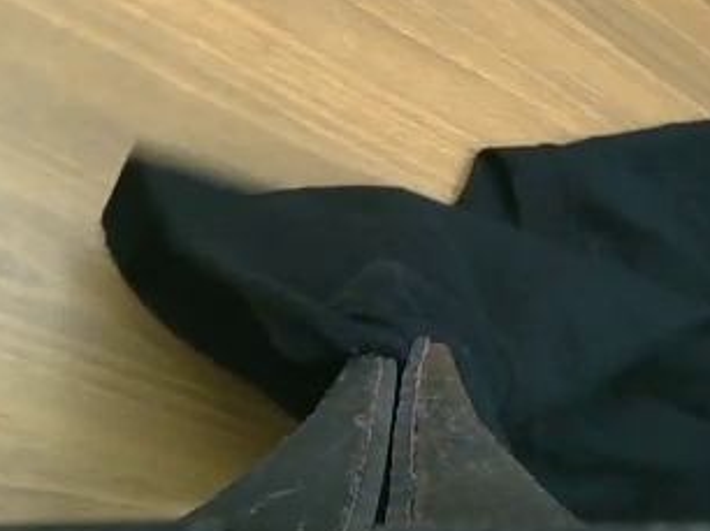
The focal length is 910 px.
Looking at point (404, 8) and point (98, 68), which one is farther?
point (404, 8)

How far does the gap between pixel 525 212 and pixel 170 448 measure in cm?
16.1

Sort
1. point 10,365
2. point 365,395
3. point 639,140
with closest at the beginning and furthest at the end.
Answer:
1. point 365,395
2. point 10,365
3. point 639,140

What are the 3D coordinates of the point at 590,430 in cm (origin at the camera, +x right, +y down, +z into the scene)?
(8.9, 6.2, 33.7)

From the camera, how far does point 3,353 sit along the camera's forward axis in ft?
0.93

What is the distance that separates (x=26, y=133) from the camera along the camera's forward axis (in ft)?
0.97

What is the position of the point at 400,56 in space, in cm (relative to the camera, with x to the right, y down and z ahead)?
(1.8, -8.2, 35.8)

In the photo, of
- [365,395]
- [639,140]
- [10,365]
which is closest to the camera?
[365,395]

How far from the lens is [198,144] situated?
1.042 ft

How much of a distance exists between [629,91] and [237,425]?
0.23 meters

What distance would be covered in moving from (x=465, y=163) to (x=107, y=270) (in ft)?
0.47

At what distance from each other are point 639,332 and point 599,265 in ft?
0.10

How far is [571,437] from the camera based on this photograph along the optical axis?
1.091 feet

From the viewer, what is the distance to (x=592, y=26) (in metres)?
0.40

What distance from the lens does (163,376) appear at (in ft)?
0.99

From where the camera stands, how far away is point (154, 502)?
293 millimetres

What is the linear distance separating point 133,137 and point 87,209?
29mm

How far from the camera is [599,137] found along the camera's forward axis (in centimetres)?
38.8

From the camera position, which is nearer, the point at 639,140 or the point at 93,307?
the point at 93,307

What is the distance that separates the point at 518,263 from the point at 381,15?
12.0 centimetres

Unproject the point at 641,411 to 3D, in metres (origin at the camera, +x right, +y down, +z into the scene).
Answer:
(0.113, 0.058, 0.350)

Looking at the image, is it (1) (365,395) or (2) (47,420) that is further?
(2) (47,420)

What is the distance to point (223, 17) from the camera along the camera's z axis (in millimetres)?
329
